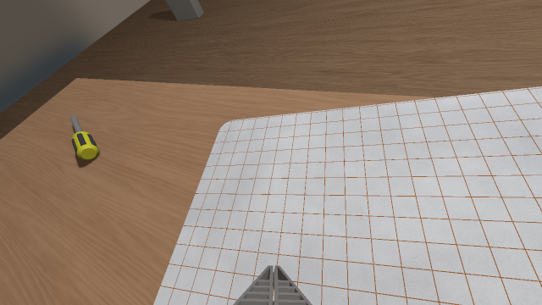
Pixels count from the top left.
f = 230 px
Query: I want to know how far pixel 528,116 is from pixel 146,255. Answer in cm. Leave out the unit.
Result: 29.0
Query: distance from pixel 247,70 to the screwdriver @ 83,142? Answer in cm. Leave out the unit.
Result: 158.8
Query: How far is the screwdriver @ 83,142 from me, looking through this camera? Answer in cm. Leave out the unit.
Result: 27.1
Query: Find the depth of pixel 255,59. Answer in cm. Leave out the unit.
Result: 180.0
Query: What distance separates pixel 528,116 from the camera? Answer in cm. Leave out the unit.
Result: 15.3
